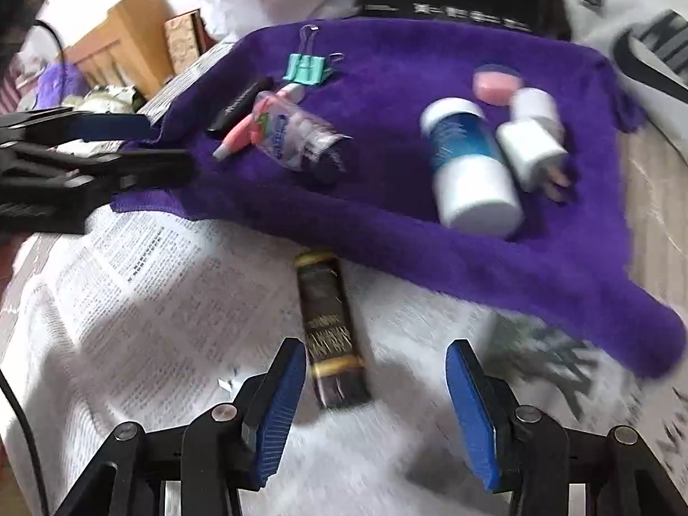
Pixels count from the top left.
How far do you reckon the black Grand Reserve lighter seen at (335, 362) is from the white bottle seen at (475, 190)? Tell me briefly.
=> About 93 millimetres.
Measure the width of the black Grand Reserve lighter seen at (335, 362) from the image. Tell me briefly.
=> Around 22 millimetres, I'd say.
